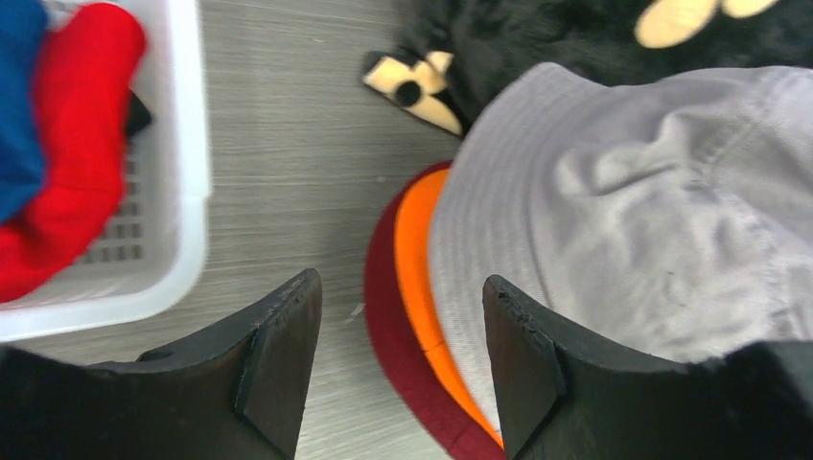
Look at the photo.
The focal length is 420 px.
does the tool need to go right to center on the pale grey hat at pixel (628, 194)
Yes.

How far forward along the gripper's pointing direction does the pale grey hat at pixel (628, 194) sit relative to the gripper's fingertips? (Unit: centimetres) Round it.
Roughly 3 centimetres.

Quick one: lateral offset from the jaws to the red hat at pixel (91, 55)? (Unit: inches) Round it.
Maybe 8 inches to the left.

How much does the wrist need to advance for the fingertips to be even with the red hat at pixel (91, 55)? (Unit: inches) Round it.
7 inches forward.

